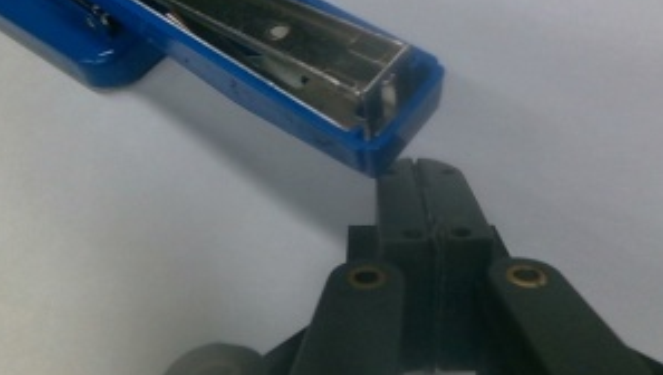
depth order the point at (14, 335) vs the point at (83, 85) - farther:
The point at (83, 85)
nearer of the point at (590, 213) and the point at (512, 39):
The point at (590, 213)
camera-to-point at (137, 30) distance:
11.6 cm
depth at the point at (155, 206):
12.1 cm
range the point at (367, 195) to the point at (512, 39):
6.4 cm
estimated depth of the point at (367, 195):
11.7 cm
